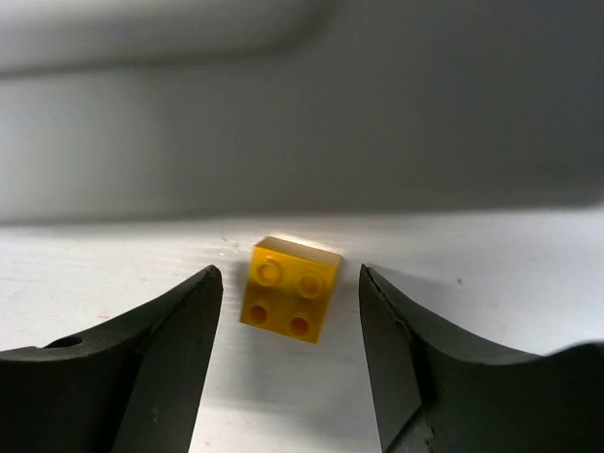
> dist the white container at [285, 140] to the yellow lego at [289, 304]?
6.4 centimetres.
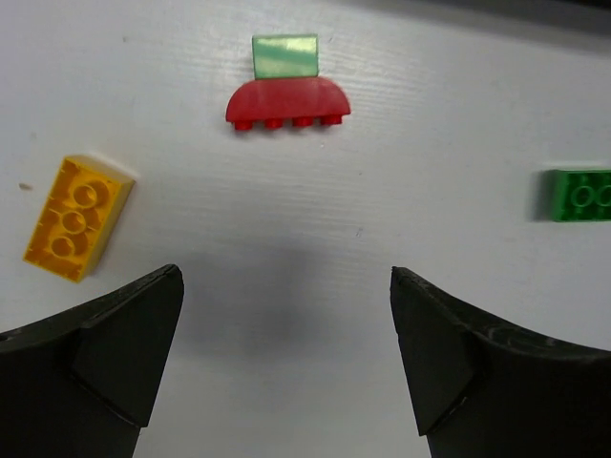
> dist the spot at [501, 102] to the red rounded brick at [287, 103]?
13.8 centimetres.
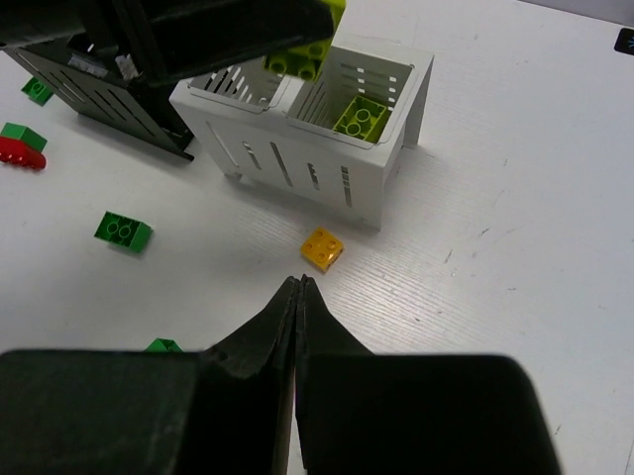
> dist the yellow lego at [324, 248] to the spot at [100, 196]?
28.1 centimetres.
